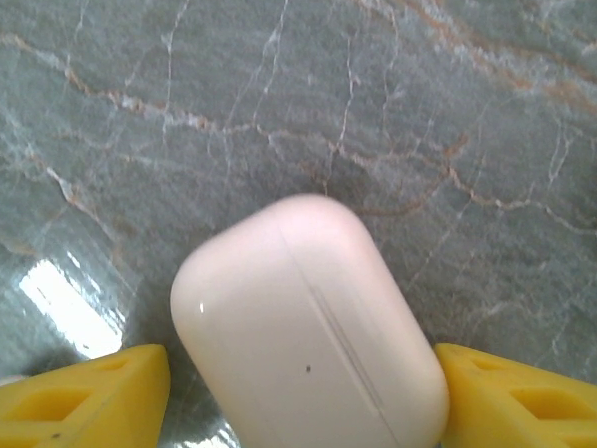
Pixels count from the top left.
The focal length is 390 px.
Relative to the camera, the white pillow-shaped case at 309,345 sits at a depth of 7.3 centimetres.
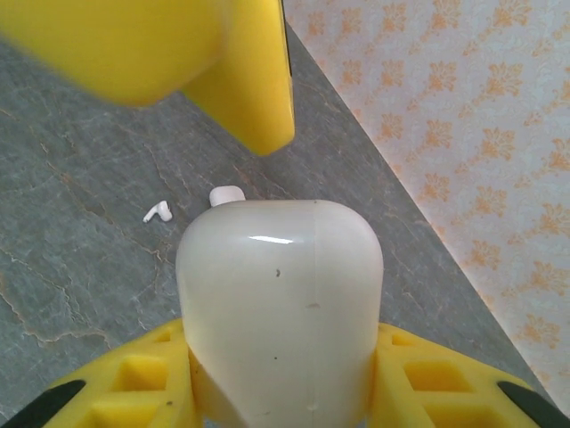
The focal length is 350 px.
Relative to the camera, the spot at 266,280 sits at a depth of 6.4 centimetres.
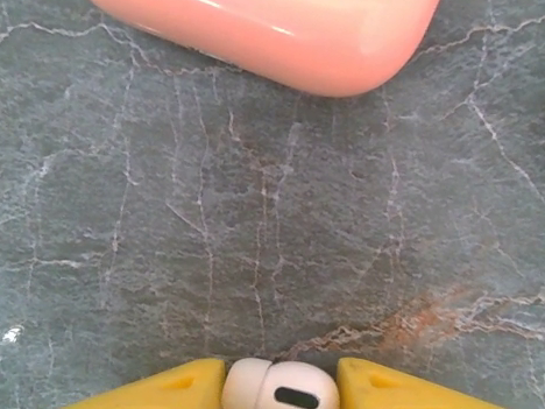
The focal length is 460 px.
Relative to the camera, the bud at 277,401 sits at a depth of 8.1 centimetres.
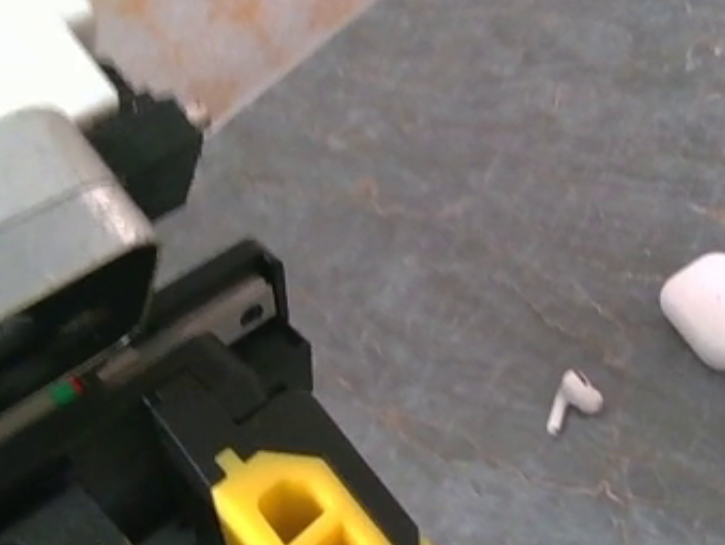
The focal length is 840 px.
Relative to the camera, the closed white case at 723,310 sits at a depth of 37.8 centimetres.
